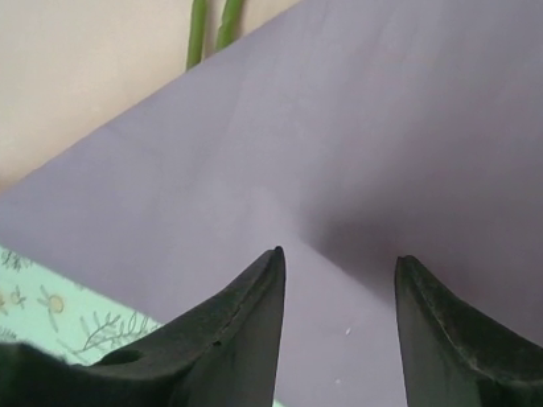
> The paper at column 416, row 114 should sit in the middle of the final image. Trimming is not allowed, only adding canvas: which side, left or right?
Right.
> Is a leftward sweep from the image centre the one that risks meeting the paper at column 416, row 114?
No.
